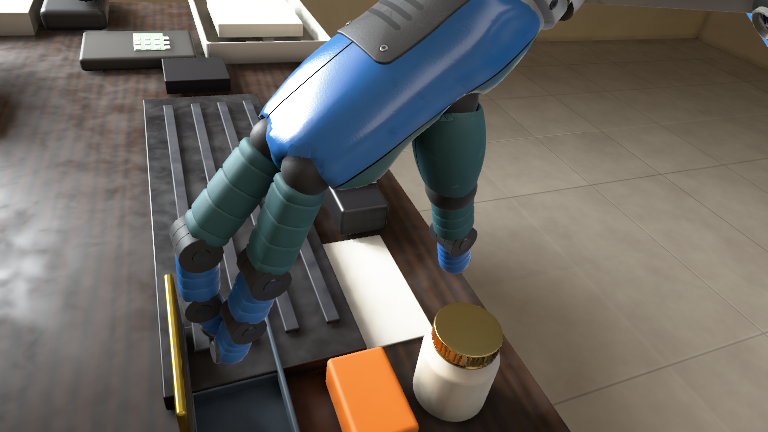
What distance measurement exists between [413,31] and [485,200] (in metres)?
2.05

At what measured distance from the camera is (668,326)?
67.06 inches

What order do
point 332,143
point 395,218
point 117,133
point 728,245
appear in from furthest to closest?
point 728,245
point 117,133
point 395,218
point 332,143

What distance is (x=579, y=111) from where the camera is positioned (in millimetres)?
3020

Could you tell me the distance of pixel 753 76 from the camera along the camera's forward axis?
3932mm

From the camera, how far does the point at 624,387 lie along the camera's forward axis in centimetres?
148.7

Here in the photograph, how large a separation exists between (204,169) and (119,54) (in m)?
0.46

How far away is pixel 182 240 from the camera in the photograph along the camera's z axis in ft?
0.59

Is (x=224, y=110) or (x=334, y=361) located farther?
(x=224, y=110)

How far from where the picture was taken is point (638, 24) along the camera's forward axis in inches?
167.92

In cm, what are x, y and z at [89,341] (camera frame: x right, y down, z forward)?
(-30.6, 13.0, 52.7)

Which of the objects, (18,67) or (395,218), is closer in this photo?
(395,218)

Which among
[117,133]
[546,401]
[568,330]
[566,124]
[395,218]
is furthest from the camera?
[566,124]

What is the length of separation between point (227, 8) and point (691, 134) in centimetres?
275.1

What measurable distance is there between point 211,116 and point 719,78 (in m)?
4.14

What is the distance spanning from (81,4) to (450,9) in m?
1.30

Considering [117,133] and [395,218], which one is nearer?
[395,218]

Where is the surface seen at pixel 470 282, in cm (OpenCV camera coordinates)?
(30.0, 23.0, 176.0)

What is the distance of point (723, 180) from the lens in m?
2.55

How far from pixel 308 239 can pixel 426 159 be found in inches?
19.16

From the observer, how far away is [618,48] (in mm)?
4099

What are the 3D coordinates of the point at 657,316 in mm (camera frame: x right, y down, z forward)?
(934, 343, 1735)

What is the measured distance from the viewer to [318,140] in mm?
158
